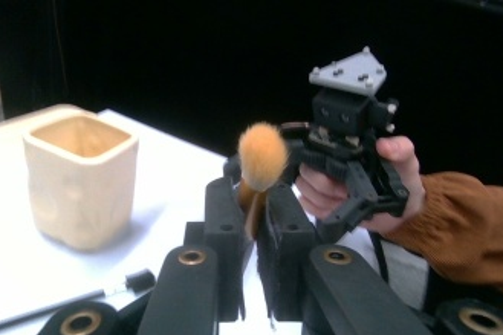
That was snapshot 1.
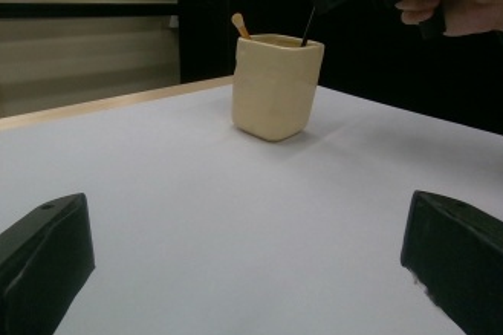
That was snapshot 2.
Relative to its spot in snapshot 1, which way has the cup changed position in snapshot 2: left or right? Right.
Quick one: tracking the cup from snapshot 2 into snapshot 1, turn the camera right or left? Left.
